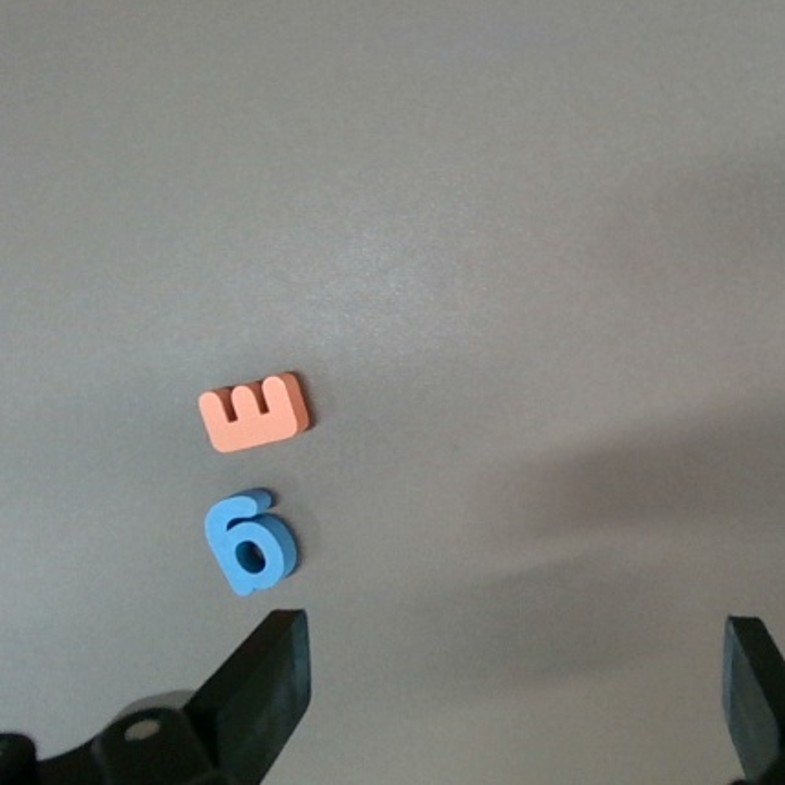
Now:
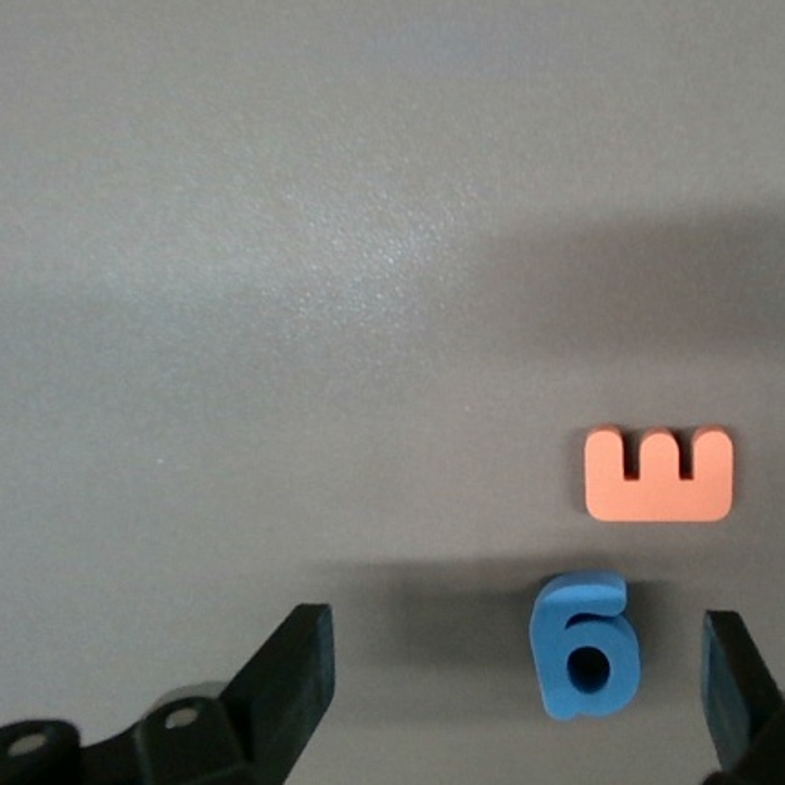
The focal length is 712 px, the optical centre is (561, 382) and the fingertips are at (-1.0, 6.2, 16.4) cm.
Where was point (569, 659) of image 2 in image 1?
[236, 551]
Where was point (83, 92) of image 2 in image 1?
out of view
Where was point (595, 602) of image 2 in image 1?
[239, 509]
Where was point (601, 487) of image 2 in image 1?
[217, 431]
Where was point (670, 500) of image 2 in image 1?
[259, 429]
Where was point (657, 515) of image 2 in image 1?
[255, 441]
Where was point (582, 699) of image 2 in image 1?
[253, 578]
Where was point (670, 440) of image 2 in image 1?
[246, 389]
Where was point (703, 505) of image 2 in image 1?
[280, 428]
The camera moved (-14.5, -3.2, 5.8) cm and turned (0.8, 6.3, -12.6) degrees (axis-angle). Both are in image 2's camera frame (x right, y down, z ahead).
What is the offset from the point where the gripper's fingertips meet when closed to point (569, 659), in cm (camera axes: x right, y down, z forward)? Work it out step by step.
Same point in image 1: (236, 551)
Lens distortion: small
Corrected for the turn = (236, 551) rotated by (-0.8, -6.3, 12.6) degrees = (102, 483)
Shift in x = 102 - 569 = -467 px
Pixels from centre = 102 - 561 = -459 px
Depth = (focal length * move right - pixels from centre * move ahead) / shift = (712 * (-14.5) - (-459) * 5.8) / (-467) = (-10324 - (-2662.2)) / (-467) = -7661.8 / (-467) = 16.4 cm
Right of the camera = (x - centre x) * depth / focal length = (569 - 561) * 16.4 / 712 = 0.2 cm
Down from the camera = (y - centre y) * depth / focal length = (659 - 382) * 16.4 / 712 = 6.4 cm
From the fingertips = (right, down, depth) - fingertips = (0.2, 6.4, 16.4) - (-1.0, 6.2, 16.4) = (1.2, 0.2, 0.0) cm
Between the fingers? yes
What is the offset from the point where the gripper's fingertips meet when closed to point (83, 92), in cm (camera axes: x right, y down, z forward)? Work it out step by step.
Same point in image 1: out of view, so can't triangulate
Depth ~ 15.5 cm
Right of the camera ~ -10.6 cm
Down from the camera ~ -6.4 cm
From the fingertips = (right, down, depth) - fingertips = (-10.6, -6.4, 15.5) - (-1.0, 6.2, 16.4) = (-9.6, -12.6, -0.9) cm
Between the fingers? no
